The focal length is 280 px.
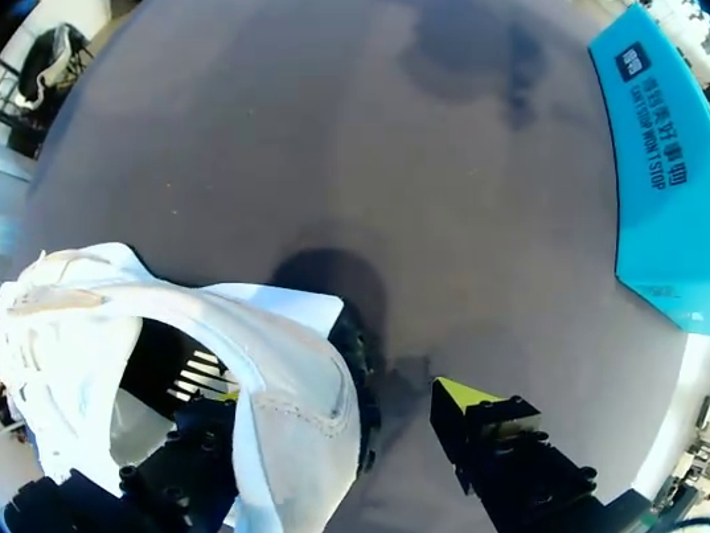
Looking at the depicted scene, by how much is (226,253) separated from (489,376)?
0.184m

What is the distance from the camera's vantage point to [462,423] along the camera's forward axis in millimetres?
75

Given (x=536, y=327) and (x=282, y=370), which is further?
(x=536, y=327)

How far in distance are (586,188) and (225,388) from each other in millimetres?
295

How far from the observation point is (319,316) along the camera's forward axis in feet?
0.420

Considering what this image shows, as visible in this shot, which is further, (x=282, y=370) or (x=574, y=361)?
(x=574, y=361)

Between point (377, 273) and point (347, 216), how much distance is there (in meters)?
0.037

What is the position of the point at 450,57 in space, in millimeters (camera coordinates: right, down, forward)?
(77, -174, 172)

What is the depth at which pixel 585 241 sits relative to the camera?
6.67 inches

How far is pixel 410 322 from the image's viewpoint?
15.7 cm

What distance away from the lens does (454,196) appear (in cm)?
16.4

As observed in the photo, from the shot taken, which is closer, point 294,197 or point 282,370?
point 282,370

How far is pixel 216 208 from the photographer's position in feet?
0.507

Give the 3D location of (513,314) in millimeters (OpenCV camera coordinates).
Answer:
(105, 31, 162)

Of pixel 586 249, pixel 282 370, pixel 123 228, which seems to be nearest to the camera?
pixel 282 370

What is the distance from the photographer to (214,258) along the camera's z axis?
153 millimetres

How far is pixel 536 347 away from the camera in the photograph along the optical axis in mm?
161

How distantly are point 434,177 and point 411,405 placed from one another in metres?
0.142

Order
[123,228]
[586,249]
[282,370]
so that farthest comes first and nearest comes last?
[586,249], [123,228], [282,370]

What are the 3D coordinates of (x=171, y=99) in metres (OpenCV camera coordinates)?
(-0.147, -0.135, 0.157)

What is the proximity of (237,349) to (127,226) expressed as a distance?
16.4 cm

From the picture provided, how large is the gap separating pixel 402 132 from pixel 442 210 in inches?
2.26

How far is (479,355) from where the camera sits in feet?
0.520
